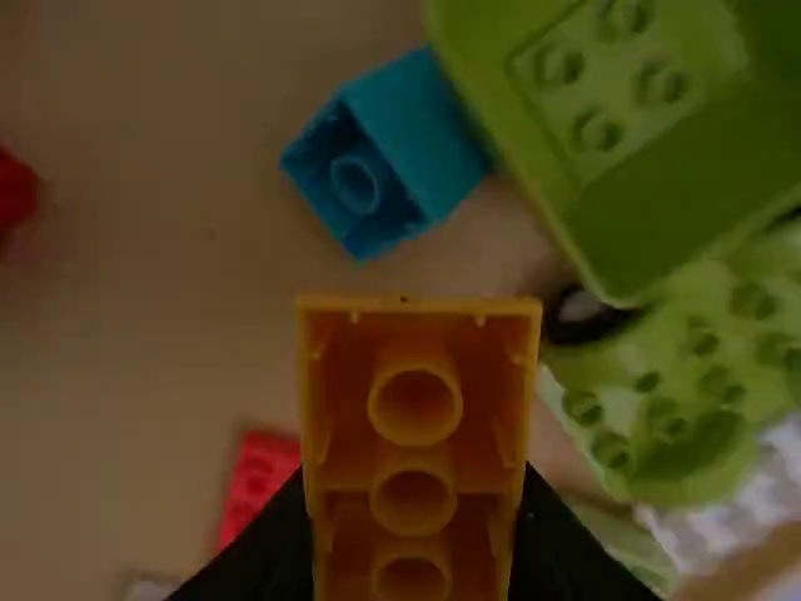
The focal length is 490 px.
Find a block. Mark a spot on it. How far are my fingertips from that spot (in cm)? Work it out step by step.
Where the fingertips would meet: pixel (413, 482), depth ≈ 9.5 cm
Block: pixel (418, 388), depth ≈ 7.4 cm
Ahead = object depth − fingertip depth = 7.4 − 9.5 = -2.1 cm
Right of the fingertips ≈ 0.1 cm
Down from the fingertips ≈ -2.2 cm
Distance = √(ahead² + right² + down²) = √((-2.1)² + 0.1² + (-2.2)²) = 3.0 cm
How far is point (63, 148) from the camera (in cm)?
12.5
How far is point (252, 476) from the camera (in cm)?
14.2
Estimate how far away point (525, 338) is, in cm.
6.7
